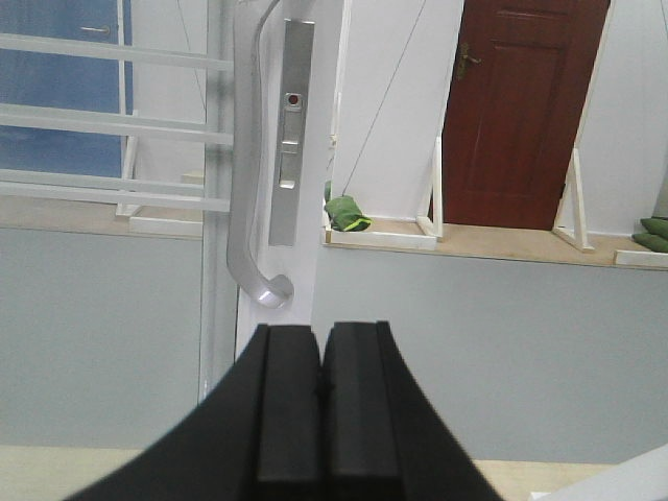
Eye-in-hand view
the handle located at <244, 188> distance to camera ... 47 cm.
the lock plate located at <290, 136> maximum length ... 22 cm.
